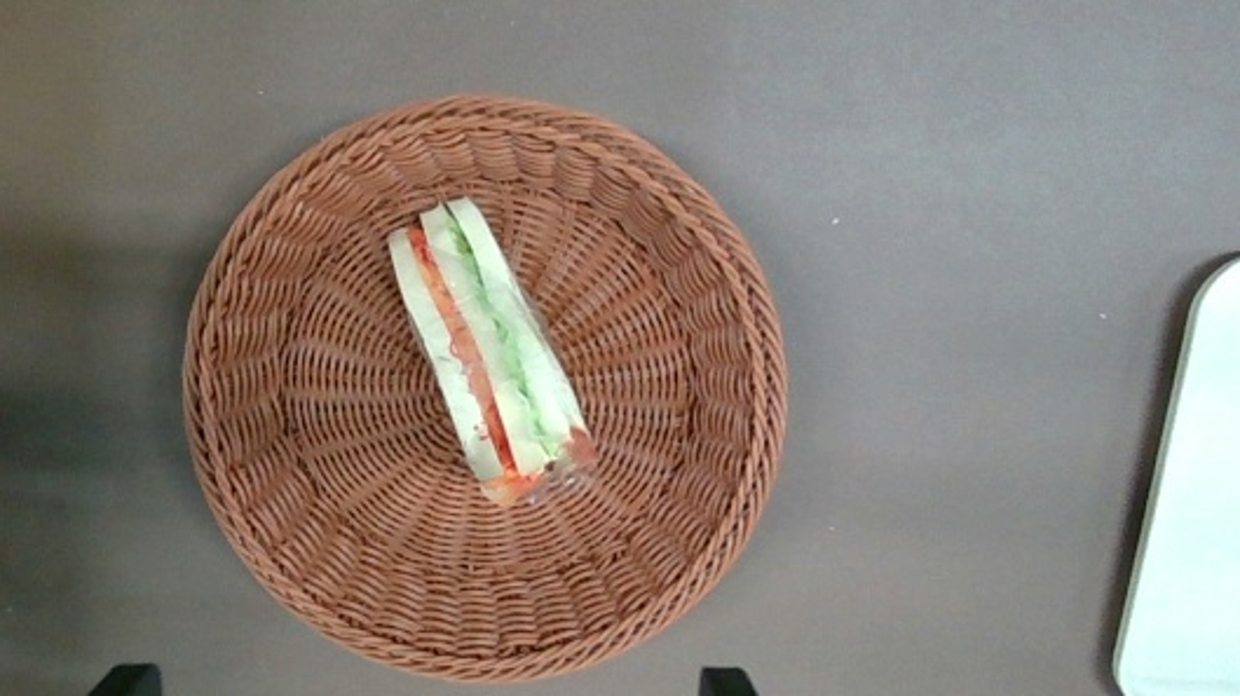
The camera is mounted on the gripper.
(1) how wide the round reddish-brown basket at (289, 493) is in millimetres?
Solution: 291
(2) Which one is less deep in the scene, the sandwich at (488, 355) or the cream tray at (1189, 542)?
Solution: sandwich
